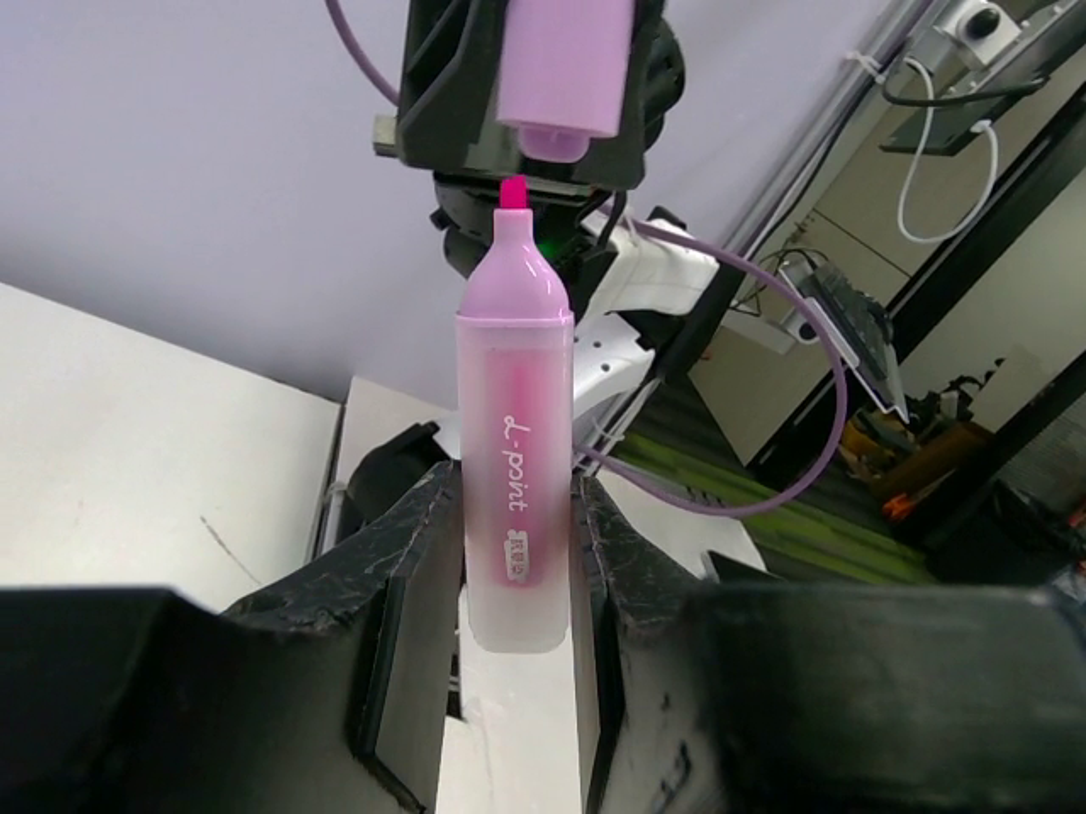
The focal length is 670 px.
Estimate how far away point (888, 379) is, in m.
0.658
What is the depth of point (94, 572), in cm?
44.1
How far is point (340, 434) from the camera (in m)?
0.687
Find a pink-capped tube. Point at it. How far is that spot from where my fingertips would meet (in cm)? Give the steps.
Where the fingertips would meet: at (515, 487), depth ≈ 14.9 cm
Pink-capped tube: at (515, 321), depth ≈ 12.9 cm
Ahead = object depth − fingertip depth = 12.9 − 14.9 = -2.0 cm
Right of the fingertips ≈ 0.1 cm
Down from the fingertips ≈ -3.4 cm
Total distance = √(ahead² + right² + down²) = √((-2.0)² + 0.1² + (-3.4)²) = 3.9 cm
